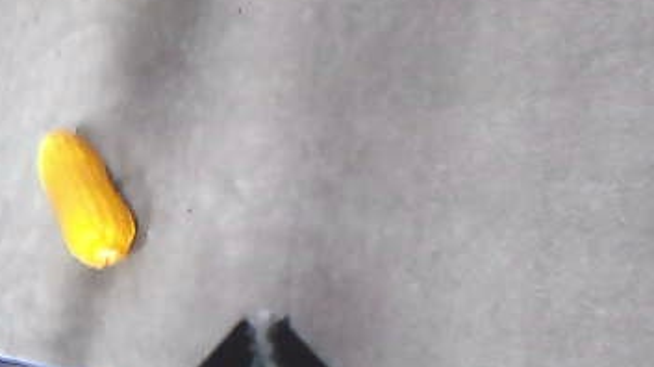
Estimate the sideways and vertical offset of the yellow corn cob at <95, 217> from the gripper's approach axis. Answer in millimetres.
Left 116 millimetres, down 158 millimetres
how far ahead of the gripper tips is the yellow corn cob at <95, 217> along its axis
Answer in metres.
0.40 metres
